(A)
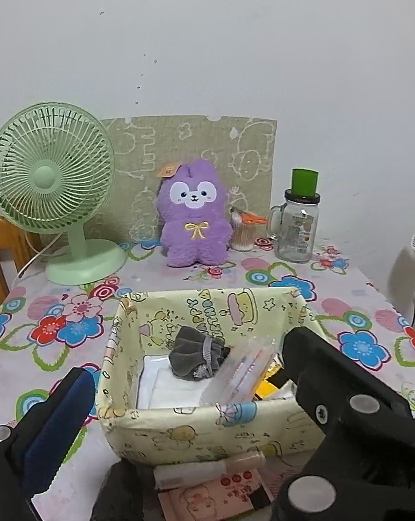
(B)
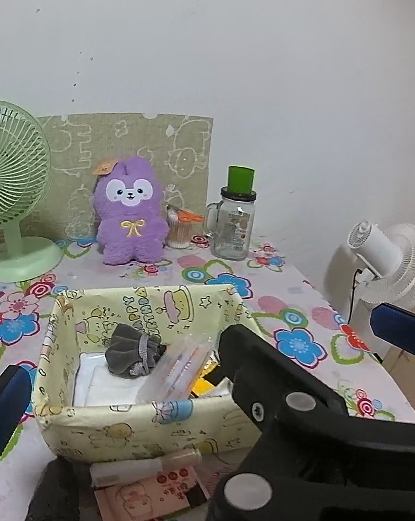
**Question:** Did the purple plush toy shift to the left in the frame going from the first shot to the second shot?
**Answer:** Yes.

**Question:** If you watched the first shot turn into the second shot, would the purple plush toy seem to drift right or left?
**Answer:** Left.

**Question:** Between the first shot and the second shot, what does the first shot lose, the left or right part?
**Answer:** Right.

